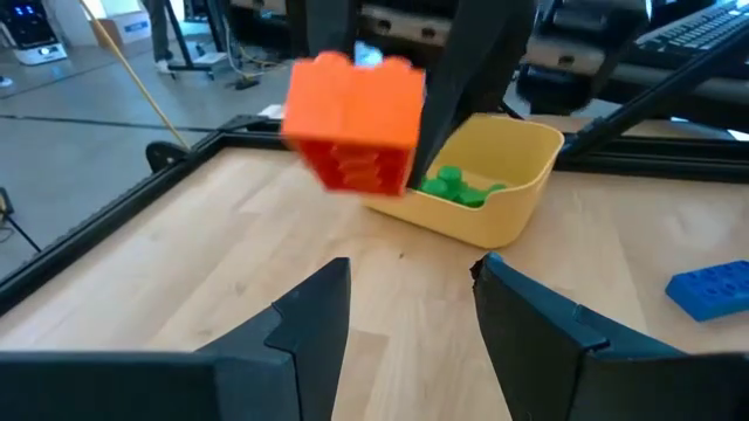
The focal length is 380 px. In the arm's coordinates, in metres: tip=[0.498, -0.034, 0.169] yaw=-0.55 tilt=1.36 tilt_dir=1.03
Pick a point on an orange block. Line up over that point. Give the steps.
Orange block: at (354, 124)
Spot straight below the gripper: (412, 280)
Error right in the picture ≈ -0.013 m
Error up in the picture ≈ 0.005 m
Picture right, in the arm's axes = (cos(yaw), sin(yaw)) = (cos(-0.55), sin(-0.55)) = (0.853, -0.523)
Picture up, in the arm's axes = (-sin(yaw), cos(yaw)) = (0.523, 0.853)
Move = error right · picture right + error up · picture up = -0.013 · (0.853, -0.523) + 0.005 · (0.523, 0.853) = (-0.008, 0.011) m
Target = tip + move = (0.498, -0.034) + (-0.008, 0.011) = (0.490, -0.023) m
Length of the move = √((-0.008)² + 0.011²) = 0.014 m
Lined up before the move (within 0.02 m)? 0.014 < 0.02, so yes
